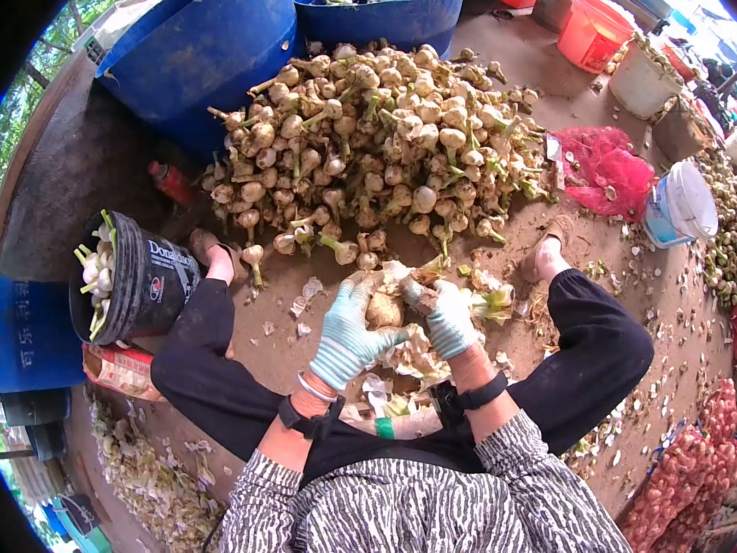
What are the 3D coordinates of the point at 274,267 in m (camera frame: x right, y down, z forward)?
(-0.249, -0.026, 0.723)

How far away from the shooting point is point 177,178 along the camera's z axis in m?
0.677

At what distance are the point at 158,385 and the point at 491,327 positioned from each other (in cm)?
71.2

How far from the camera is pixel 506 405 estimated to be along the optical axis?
0.296m

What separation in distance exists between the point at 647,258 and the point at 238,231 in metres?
1.304

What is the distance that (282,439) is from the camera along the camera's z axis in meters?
0.279

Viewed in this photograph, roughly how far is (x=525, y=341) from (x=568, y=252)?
0.897ft

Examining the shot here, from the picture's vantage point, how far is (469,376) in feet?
1.049

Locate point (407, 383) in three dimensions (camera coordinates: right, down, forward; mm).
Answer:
(89, 253, 635)

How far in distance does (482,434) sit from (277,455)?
25.6 cm

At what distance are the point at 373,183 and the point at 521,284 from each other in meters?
0.448

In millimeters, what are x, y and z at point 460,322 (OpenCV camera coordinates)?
(112, 56, 329)

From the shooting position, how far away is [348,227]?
0.706 m

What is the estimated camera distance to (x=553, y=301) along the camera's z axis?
0.455 metres

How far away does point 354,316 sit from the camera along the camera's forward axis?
12.54 inches

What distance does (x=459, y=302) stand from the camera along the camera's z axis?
34.9cm

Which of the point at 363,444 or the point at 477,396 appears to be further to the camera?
the point at 363,444

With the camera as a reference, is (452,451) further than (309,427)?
Yes

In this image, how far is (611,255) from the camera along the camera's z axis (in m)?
0.623

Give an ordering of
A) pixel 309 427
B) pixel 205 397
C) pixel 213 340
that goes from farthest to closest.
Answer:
pixel 213 340 > pixel 205 397 > pixel 309 427

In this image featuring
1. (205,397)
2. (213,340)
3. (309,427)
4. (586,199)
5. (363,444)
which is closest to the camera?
(309,427)

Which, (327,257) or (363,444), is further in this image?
(327,257)

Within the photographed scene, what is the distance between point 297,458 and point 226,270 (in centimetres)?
49.7
